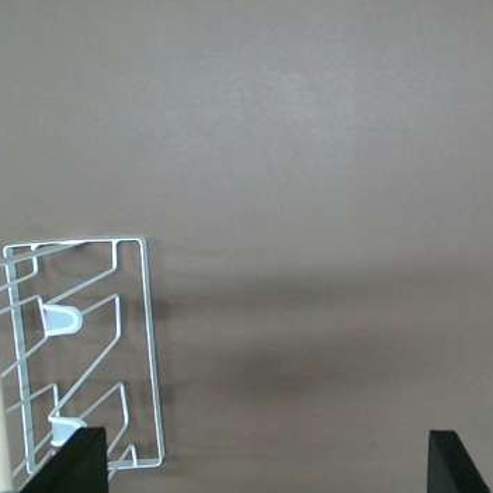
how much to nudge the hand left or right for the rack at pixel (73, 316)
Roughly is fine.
Left: 15 cm.

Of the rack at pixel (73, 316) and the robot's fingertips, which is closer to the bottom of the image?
The robot's fingertips.

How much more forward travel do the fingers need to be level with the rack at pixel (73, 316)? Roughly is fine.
20 cm.

